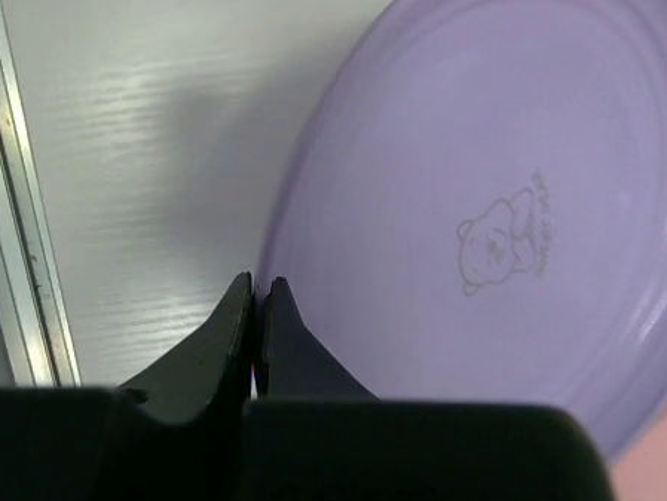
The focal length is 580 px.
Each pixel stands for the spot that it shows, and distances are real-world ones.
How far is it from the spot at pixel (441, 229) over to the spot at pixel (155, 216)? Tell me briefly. About 0.142 metres.
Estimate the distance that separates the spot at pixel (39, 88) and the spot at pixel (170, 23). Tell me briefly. Looks like 0.063 metres.
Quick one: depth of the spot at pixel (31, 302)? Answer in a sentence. The camera is 0.273 metres from the spot at pixel (31, 302).
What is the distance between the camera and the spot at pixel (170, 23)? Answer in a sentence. The camera is 0.243 metres from the spot at pixel (170, 23).
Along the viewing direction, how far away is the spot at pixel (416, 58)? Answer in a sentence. That's 0.151 metres.
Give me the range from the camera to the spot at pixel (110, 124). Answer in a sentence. I'd say 0.247 metres.
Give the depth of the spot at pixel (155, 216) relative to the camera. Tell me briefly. Depth: 0.261 metres.
